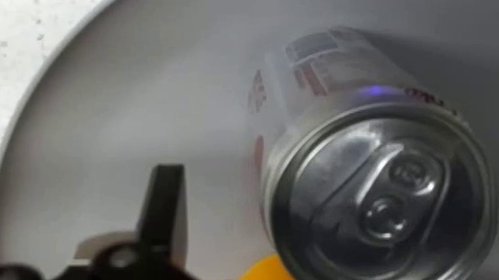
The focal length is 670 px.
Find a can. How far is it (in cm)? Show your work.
Location: (375, 183)
Endpoints: (261, 216), (466, 124)
Size in the image = √((466 − 261)² + (216 − 124)²) = 225 px
Physical size ≈ 5.2 cm
Depth = focal length × physical size ÷ size in the image = 670 × 5.2 ÷ 225 = 15.5 cm
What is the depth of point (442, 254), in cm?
15.9
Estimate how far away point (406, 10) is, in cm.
24.7
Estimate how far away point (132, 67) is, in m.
0.247
